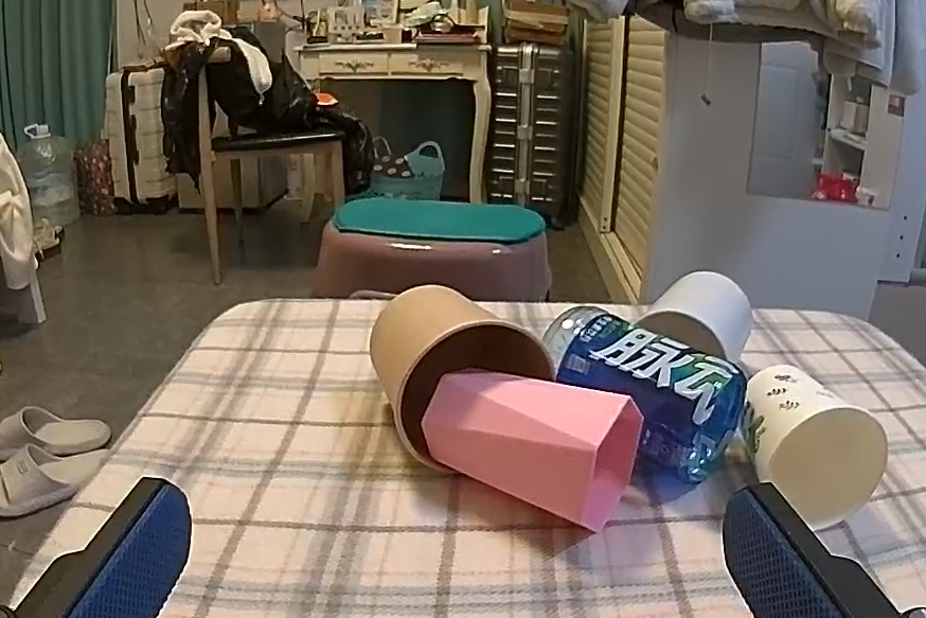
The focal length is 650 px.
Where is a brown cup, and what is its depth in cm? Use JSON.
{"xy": [438, 350], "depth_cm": 34.0}
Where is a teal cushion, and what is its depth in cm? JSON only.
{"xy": [441, 221], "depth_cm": 95.8}
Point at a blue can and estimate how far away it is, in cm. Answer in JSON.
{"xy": [655, 403], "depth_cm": 31.8}
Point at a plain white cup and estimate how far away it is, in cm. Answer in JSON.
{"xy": [702, 313], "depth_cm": 37.9}
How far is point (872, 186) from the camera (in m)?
1.37
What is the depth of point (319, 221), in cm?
258.8
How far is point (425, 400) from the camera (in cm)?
33.4
